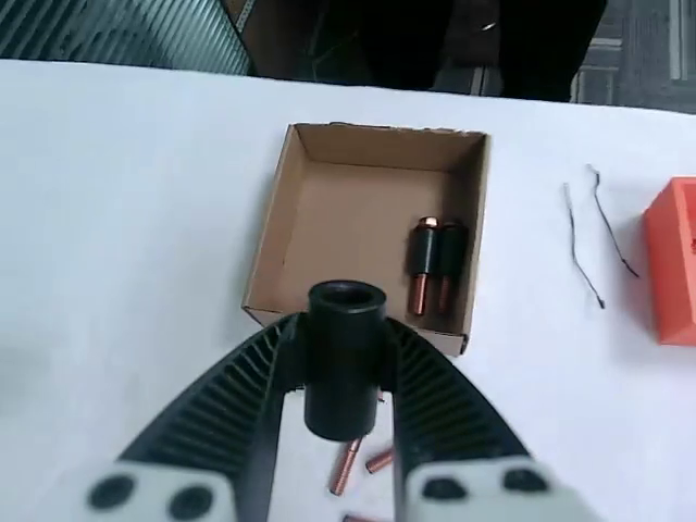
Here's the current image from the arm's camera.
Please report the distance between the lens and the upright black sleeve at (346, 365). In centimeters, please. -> 12.6 centimeters
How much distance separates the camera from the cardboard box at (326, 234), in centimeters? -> 39.2 centimeters
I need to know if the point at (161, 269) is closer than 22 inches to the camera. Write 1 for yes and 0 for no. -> 1
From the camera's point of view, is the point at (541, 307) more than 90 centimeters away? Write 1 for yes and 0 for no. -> 0
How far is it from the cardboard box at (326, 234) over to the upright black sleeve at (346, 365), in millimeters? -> 271 millimeters
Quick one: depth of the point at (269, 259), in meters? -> 0.356 meters
